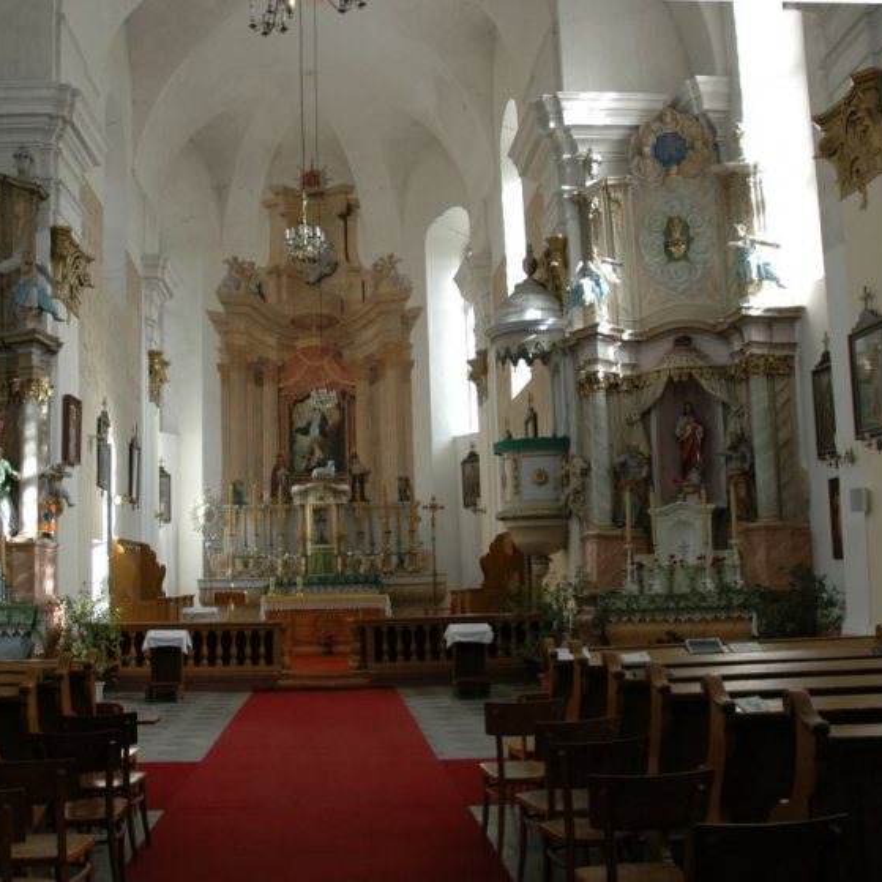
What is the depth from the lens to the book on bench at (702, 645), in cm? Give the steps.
Opposite edges: (685, 646), (723, 645)
Actual size across the view ≈ 24.2 cm
Size in pixels = √((723 − 685)² + (646 − 645)²) = 38 px
Focal length ≈ 1180 px
Depth = focal length × actual size ÷ size in pixels = 1180 × 24.2 ÷ 38 = 751.5 cm
